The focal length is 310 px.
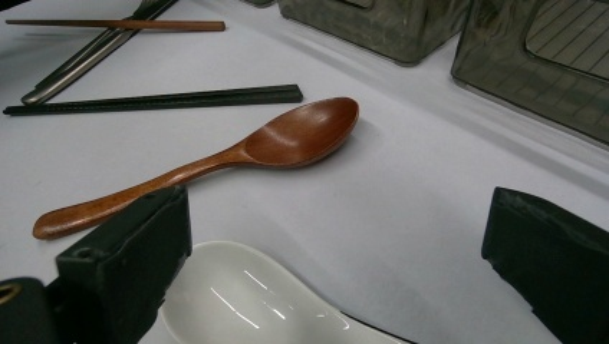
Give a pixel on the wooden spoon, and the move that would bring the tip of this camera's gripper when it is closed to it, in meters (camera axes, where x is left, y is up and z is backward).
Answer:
[236,155], offset (0.046, 0.015, -0.057)

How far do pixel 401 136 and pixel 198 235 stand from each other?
0.121 meters

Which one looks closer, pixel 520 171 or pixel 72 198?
pixel 520 171

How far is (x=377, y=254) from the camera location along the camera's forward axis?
136 millimetres

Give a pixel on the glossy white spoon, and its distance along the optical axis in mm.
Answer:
(243, 300), 119 mm

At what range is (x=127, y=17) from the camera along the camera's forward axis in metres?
0.327

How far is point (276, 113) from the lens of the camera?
0.203 m

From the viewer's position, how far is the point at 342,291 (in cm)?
12.8

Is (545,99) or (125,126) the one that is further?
(125,126)

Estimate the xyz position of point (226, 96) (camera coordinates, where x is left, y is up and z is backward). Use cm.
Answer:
(5.4, 5.2, -21.7)

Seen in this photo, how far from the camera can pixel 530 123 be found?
0.169 meters

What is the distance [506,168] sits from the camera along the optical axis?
0.153 metres

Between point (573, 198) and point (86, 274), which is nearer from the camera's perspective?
point (86, 274)

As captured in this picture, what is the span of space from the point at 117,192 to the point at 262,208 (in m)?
0.082

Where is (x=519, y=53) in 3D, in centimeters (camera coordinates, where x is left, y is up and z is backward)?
(-11.0, 6.0, -15.8)

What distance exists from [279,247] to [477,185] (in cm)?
9.9

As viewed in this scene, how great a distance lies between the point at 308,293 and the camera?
0.119 metres

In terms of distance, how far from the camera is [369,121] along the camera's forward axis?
7.38 inches

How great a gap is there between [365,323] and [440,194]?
2.76 inches
